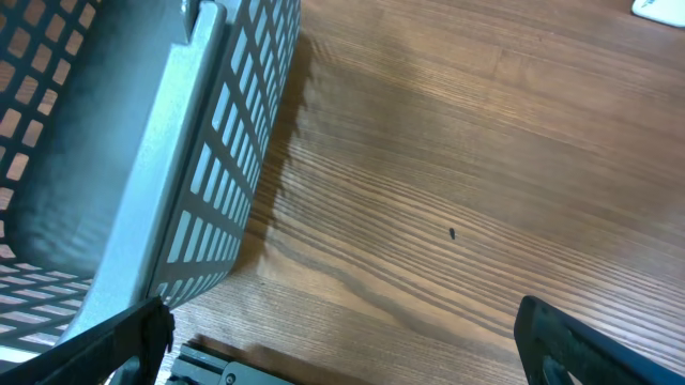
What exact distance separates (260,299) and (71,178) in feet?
0.789

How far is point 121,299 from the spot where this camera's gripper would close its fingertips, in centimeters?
6.4

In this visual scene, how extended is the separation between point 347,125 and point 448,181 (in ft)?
0.452

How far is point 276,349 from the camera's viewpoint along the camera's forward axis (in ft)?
1.181

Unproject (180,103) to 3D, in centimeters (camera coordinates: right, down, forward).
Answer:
(-5.3, -2.9, 11.3)

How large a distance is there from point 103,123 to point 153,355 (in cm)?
38.3

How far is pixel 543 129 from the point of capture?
0.427 meters

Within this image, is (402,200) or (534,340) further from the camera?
(402,200)

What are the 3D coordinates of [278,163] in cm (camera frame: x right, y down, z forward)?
(-7.5, -3.5, 40.7)

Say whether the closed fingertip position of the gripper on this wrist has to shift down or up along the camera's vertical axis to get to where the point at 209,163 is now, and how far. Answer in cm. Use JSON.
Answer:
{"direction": "up", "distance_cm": 5.0}

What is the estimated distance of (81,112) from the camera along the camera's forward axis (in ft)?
1.245

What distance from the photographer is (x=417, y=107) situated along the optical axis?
16.92 inches

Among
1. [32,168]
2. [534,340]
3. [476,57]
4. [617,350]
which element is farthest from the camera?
[476,57]

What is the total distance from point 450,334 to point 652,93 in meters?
0.406

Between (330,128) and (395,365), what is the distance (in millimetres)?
273

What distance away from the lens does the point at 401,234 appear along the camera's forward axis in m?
0.391

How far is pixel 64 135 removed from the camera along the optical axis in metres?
0.372

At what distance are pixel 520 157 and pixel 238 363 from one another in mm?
387

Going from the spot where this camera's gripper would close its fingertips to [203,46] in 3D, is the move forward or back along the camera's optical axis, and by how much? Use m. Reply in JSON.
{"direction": "forward", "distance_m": 0.022}

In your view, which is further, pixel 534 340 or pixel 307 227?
pixel 307 227

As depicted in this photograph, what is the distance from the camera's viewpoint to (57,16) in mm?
359

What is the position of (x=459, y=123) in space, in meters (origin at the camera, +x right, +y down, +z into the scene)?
(0.144, -0.086, 0.426)

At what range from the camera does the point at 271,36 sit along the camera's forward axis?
0.868ft

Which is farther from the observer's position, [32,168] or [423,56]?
[423,56]

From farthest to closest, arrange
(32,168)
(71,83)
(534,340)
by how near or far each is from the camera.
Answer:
(71,83), (32,168), (534,340)

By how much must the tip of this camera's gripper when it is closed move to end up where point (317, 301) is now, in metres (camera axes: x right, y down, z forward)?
(-0.026, 0.082, 0.277)

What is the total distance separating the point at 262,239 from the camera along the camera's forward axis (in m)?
0.386
